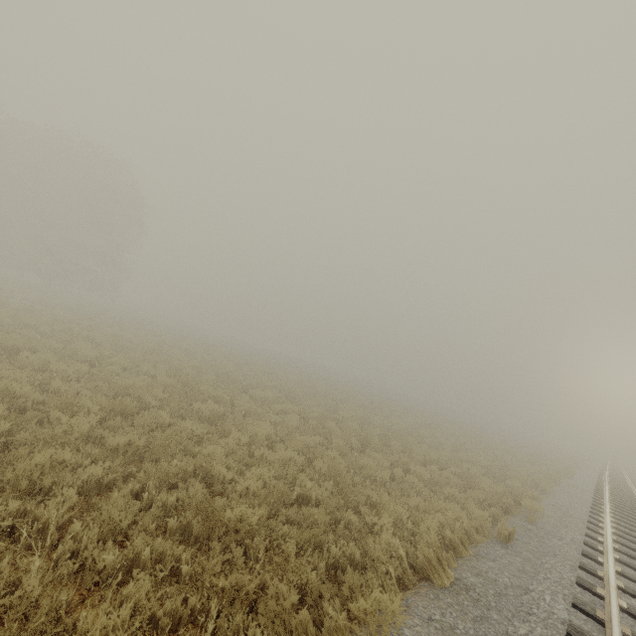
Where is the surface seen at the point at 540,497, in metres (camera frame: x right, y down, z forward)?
(8.35, 6.74, 11.95)

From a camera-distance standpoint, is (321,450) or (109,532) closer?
(109,532)

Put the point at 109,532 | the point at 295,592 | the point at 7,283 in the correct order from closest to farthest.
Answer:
the point at 295,592 < the point at 109,532 < the point at 7,283

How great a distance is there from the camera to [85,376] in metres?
9.67

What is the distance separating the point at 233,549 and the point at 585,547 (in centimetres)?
903

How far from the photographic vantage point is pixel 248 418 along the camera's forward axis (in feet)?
35.7

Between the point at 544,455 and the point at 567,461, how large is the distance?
6.72ft

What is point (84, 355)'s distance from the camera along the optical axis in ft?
37.1

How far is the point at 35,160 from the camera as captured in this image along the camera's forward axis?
1316 inches

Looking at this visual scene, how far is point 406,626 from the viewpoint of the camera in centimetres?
373

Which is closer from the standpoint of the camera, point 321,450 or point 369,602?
point 369,602

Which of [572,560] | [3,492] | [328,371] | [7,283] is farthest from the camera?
[328,371]

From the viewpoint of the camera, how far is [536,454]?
90.4 ft

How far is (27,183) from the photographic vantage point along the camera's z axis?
31578 mm

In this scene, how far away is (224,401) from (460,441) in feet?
60.2

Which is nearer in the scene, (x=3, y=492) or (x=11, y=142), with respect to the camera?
(x=3, y=492)

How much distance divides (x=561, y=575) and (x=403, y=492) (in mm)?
3609

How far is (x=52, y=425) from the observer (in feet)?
20.4

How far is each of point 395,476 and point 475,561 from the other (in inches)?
172
